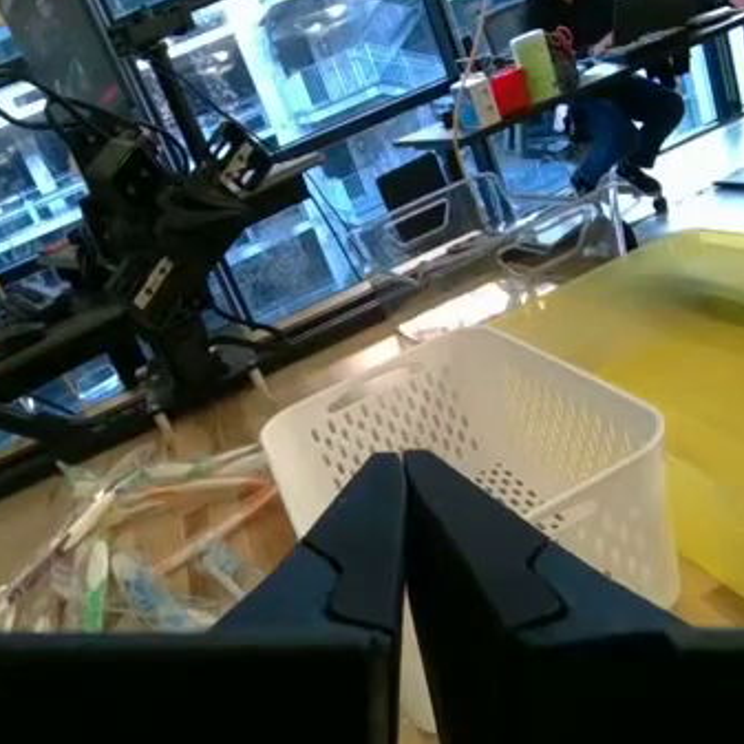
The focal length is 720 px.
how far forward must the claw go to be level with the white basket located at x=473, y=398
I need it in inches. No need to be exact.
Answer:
12 in.
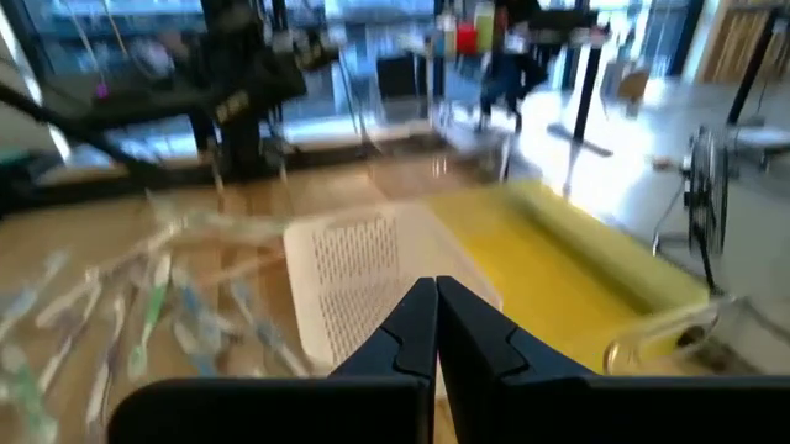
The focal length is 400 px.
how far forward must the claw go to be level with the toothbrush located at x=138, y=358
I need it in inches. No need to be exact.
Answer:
8 in.
